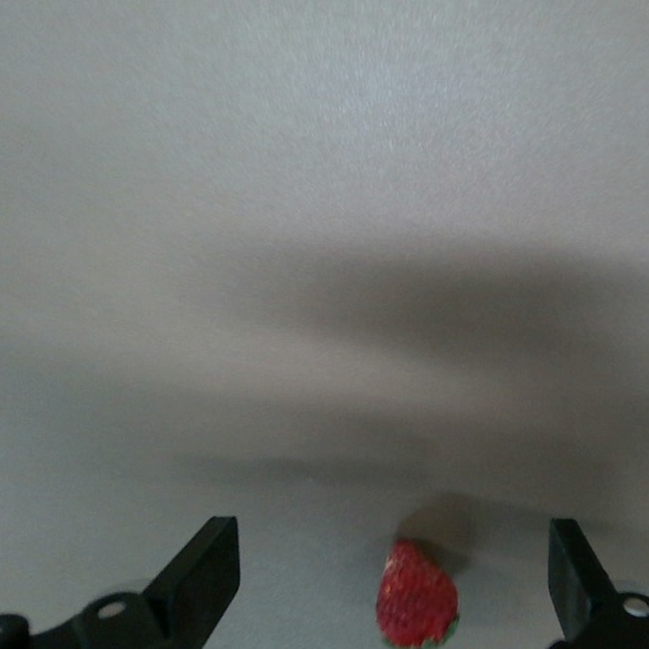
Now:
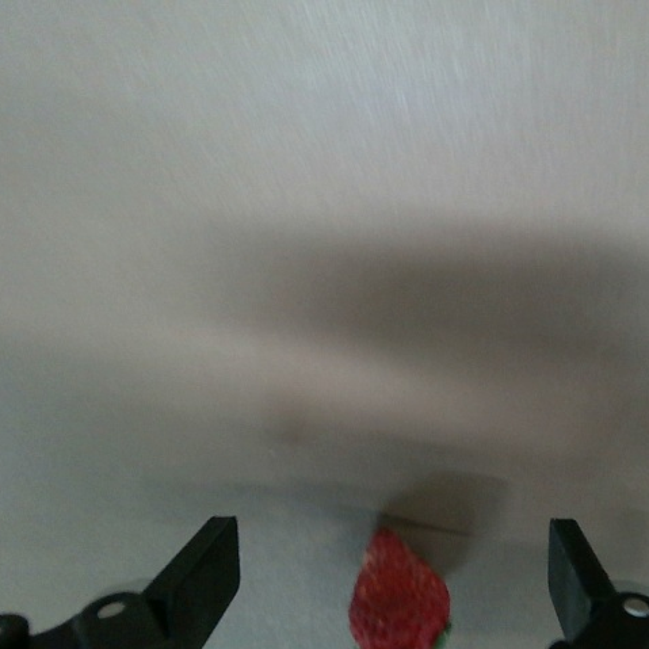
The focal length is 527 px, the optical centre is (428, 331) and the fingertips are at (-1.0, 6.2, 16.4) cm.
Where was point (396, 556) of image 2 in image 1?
[412, 560]
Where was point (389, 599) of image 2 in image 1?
[408, 596]
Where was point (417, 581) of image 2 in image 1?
[430, 581]
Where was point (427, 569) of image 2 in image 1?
[438, 570]
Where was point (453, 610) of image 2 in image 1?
[460, 603]
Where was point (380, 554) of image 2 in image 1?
[399, 560]
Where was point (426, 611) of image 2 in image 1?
[438, 605]
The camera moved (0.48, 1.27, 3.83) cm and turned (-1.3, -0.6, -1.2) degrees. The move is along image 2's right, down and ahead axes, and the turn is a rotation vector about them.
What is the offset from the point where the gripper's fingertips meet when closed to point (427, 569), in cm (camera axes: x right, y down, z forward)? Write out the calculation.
Match in image 1: (438, 570)
Lens distortion: small
Corrected for the turn = (438, 570) rotated by (1.3, 0.6, 1.2) degrees = (439, 556)
Disparity in y = 556 - 569 = -13 px
Pixels from centre = 556 - 331 = 225 px
Depth = (focal length * move down - pixels from centre * move ahead) / disparity = (527 * 1.27 - 225 * 3.83) / (-13) = (669.29 - 861.75) / (-13) = -192.46 / (-13) = 14.8 cm
Right of the camera = (x - centre x) * depth / focal length = (427 - 428) * 14.8 / 527 = 0.0 cm
Down from the camera = (y - centre y) * depth / focal length = (569 - 331) * 14.8 / 527 = 6.7 cm
From the fingertips = (right, down, depth) - fingertips = (0.0, 6.7, 14.8) - (-1.0, 6.2, 16.4) = (1.0, 0.5, -1.6) cm
Is that point where the fingertips would close? yes
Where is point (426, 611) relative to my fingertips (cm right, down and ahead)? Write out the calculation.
Match in image 1: (438, 605)
Lens distortion: small
Corrected for the turn = (438, 605) rotated by (1.3, 0.6, 1.2) degrees = (438, 590)
Disparity in y = 590 - 611 = -21 px
Pixels from centre = 590 - 331 = 259 px
Depth = (focal length * move down - pixels from centre * move ahead) / disparity = (527 * 1.27 - 259 * 3.83) / (-21) = (669.29 - 991.97) / (-21) = -322.68 / (-21) = 15.4 cm
Right of the camera = (x - centre x) * depth / focal length = (426 - 428) * 15.4 / 527 = -0.1 cm
Down from the camera = (y - centre y) * depth / focal length = (611 - 331) * 15.4 / 527 = 8.2 cm
From the fingertips = (right, down, depth) - fingertips = (-0.1, 8.2, 15.4) - (-1.0, 6.2, 16.4) = (0.9, 2.0, -1.0) cm
Is that point where the fingertips would close? no
